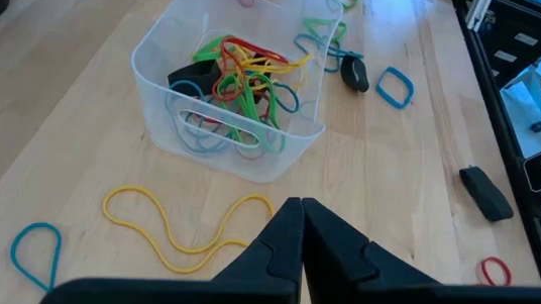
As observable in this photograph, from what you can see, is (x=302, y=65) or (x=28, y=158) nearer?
(x=28, y=158)

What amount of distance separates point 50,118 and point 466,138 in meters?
0.44

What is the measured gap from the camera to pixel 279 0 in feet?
1.46

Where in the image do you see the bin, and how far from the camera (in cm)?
[226,82], 30.4 cm

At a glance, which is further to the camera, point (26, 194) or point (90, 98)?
point (90, 98)

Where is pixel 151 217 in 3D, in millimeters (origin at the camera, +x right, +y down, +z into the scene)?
(-88, 48, 237)

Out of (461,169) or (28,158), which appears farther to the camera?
(461,169)

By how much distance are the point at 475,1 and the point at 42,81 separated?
2.171 ft

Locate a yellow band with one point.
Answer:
[190, 250]

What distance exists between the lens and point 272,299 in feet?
0.11

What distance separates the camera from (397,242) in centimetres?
28.8

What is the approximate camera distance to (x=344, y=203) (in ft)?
0.97

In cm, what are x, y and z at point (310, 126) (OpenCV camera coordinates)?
(4.0, -2.5, 33.2)

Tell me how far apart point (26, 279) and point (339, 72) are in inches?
14.00

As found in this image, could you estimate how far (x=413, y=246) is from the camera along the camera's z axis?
0.954ft

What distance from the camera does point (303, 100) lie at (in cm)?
35.0

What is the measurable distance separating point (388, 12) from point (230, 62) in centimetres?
33.1

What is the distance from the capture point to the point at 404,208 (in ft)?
1.02

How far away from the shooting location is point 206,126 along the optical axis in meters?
0.25
